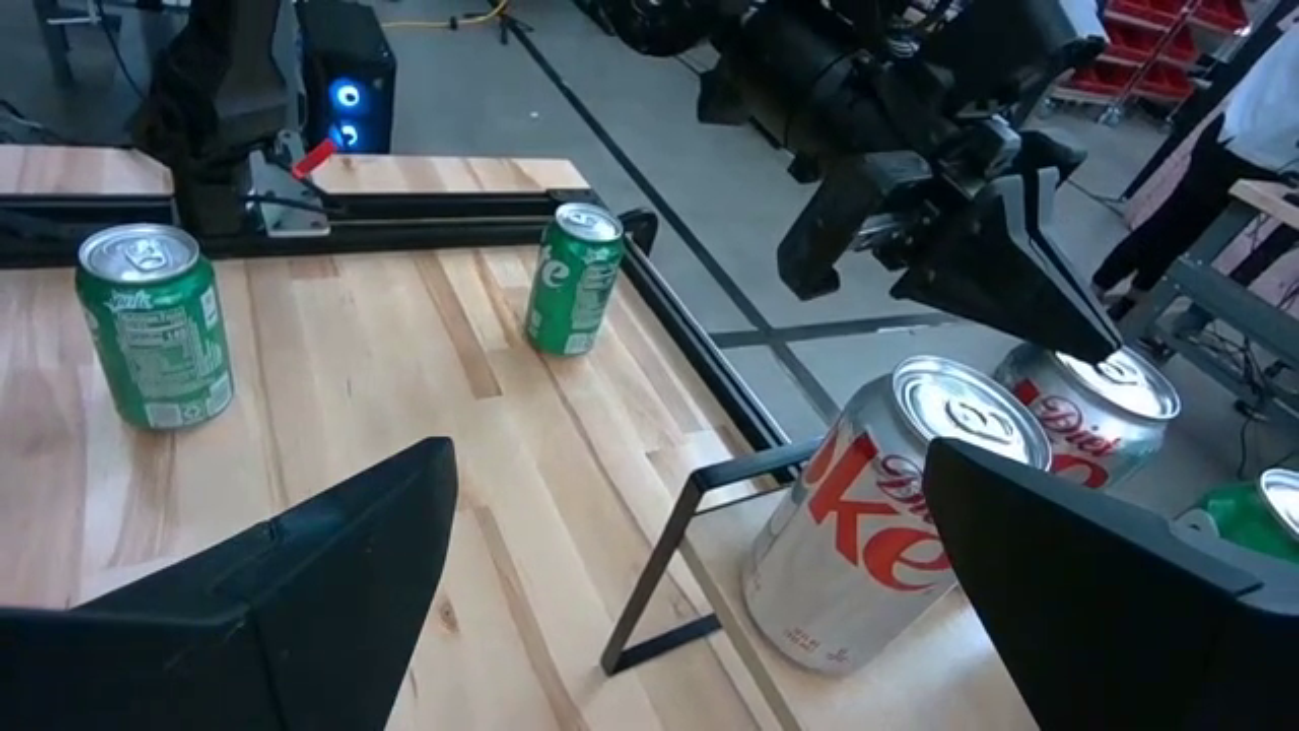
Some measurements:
**in the photo, does the green can at (147,277) have to go down or up to get to the white canned beverage at (845,571)?**
down

**Is it left or right that the white canned beverage at (845,571) needs to move in order to be horizontally centred in the image?**
left

**left or right: which way does the green can at (147,277) go to reach the white canned beverage at (845,571)?**
right

**With the camera as the reference point, is the white canned beverage at (845,571) farther or closer than the green can at (147,277)?**
closer

